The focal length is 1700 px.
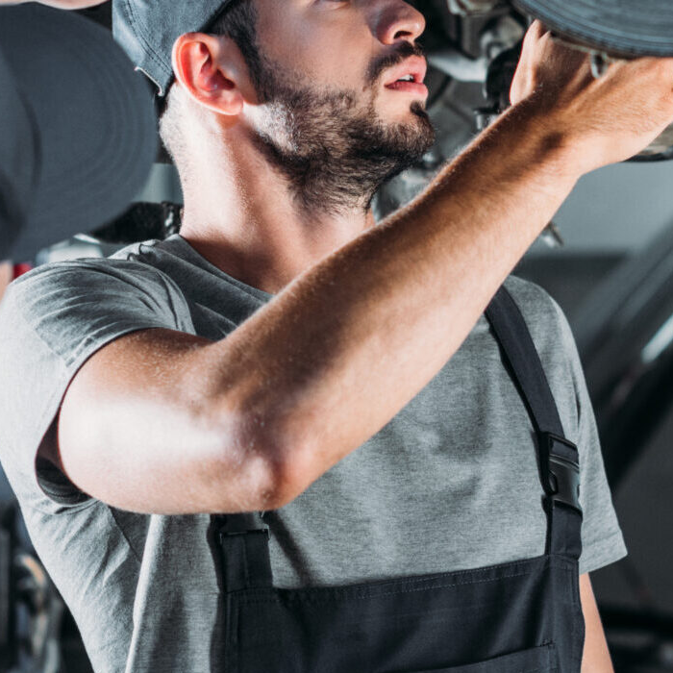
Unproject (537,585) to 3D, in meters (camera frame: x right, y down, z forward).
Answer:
(0.16, 0.20, 1.35)

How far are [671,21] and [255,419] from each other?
1.12 feet

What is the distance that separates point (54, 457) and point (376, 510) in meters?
0.25

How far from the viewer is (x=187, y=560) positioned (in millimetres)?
1282

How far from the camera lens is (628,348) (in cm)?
333

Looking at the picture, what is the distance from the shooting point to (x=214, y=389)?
3.46 feet

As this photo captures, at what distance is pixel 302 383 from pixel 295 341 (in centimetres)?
3

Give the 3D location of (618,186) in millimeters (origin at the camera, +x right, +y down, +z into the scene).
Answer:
(1346, -718, 8020)

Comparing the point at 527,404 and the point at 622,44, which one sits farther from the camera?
the point at 527,404

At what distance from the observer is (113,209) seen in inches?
40.9

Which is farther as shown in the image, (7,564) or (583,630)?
(7,564)

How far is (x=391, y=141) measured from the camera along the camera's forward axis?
4.77ft

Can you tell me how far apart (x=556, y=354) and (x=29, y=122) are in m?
0.67

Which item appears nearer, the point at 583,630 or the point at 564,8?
the point at 564,8

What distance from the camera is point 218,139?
4.88 ft

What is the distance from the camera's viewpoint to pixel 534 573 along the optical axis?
135 centimetres

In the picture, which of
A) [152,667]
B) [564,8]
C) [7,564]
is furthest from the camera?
[7,564]

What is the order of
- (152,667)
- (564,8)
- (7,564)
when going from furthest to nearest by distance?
1. (7,564)
2. (152,667)
3. (564,8)

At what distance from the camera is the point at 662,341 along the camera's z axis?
131 inches

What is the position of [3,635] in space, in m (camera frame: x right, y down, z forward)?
(-0.49, 0.44, 2.56)

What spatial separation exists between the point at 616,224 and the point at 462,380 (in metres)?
6.73

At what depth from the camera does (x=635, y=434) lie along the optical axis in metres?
3.29

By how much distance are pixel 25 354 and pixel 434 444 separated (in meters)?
0.33
